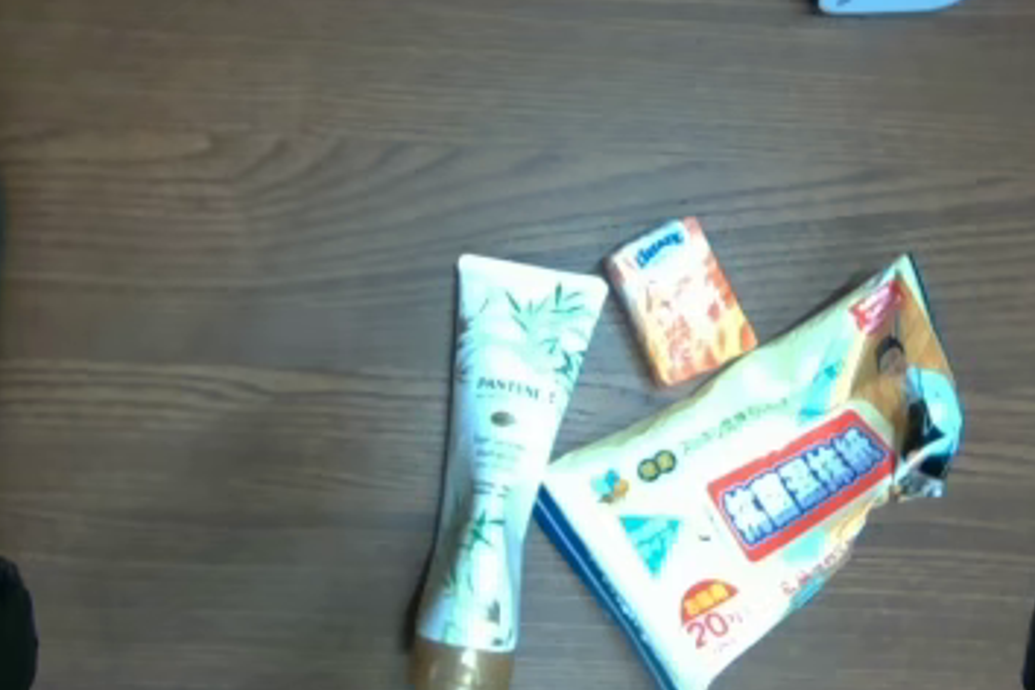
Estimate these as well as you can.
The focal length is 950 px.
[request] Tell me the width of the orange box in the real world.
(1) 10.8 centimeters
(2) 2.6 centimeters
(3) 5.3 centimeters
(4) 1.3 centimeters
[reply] 3
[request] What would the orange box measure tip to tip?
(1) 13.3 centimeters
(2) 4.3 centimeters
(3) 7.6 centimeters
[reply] 3
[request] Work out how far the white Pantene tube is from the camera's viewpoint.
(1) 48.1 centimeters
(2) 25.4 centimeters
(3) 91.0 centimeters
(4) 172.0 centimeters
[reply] 1
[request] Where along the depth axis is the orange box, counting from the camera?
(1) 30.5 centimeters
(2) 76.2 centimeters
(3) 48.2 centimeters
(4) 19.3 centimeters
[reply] 3
